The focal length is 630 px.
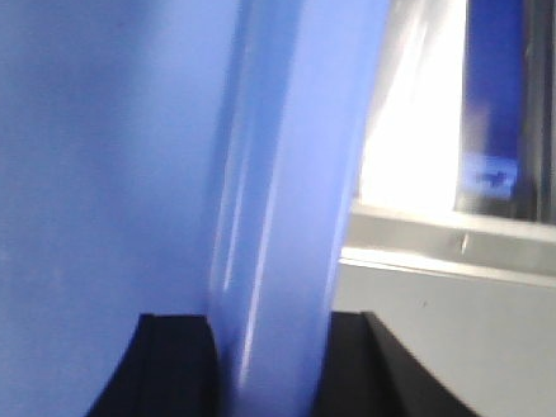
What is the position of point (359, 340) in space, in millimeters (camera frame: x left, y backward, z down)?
(-13, -102, 21)

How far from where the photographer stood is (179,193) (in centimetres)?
17.3

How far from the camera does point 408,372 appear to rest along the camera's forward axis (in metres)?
0.09

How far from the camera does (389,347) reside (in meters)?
0.10

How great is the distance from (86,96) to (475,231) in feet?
0.47

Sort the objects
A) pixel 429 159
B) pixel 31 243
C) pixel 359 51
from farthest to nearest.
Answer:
pixel 429 159
pixel 31 243
pixel 359 51

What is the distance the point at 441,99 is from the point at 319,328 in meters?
0.15

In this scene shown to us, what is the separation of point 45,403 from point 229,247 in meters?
0.06

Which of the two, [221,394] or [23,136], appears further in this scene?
[23,136]

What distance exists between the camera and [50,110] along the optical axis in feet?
0.56

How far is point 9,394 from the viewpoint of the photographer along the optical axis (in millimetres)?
163

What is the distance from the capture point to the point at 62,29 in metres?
0.17

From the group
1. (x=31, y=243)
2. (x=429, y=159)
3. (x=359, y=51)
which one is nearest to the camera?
(x=359, y=51)

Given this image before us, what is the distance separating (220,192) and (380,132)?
77 mm

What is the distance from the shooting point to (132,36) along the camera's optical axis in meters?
0.18

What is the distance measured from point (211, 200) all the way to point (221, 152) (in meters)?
0.01

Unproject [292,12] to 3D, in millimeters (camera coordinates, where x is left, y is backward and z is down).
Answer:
(-2, -103, -33)

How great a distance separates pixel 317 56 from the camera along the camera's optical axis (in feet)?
0.32

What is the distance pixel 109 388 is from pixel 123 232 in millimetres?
84

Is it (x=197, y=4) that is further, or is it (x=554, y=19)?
(x=554, y=19)

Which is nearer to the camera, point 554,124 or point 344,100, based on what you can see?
point 344,100

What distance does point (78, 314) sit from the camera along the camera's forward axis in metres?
0.17

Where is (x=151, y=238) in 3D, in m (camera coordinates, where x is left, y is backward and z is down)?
(0.034, -0.170, 0.008)
